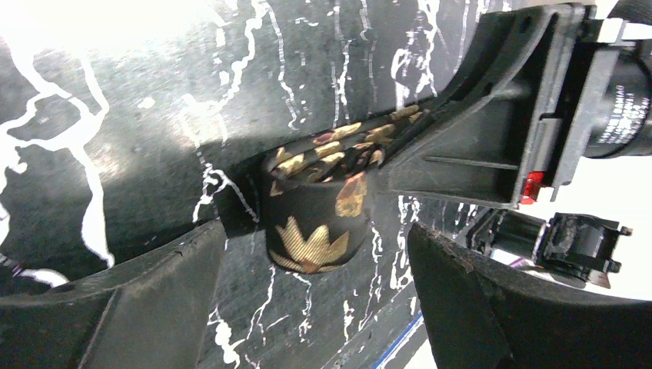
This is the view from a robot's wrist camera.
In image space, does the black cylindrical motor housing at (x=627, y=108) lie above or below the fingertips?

above

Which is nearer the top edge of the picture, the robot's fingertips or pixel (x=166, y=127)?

pixel (x=166, y=127)

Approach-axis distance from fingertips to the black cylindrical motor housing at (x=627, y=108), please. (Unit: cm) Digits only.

5.4

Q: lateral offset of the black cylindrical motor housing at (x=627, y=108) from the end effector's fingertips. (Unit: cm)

right 15.6

